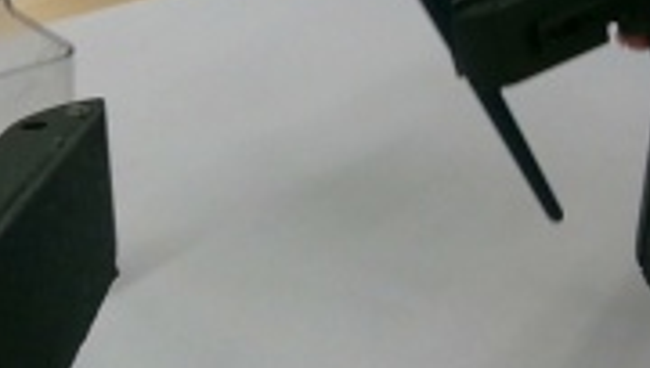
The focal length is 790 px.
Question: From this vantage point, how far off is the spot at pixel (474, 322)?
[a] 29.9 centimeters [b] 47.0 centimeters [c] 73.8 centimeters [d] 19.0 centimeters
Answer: [a]

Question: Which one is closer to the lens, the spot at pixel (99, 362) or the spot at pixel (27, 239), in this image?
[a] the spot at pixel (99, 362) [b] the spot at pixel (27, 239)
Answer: [b]

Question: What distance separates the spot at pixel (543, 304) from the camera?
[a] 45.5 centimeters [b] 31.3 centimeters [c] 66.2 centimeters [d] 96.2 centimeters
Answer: [b]

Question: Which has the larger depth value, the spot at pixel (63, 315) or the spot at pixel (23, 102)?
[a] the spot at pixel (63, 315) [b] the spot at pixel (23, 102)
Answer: [b]

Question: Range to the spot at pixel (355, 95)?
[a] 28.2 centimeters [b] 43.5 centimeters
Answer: [b]

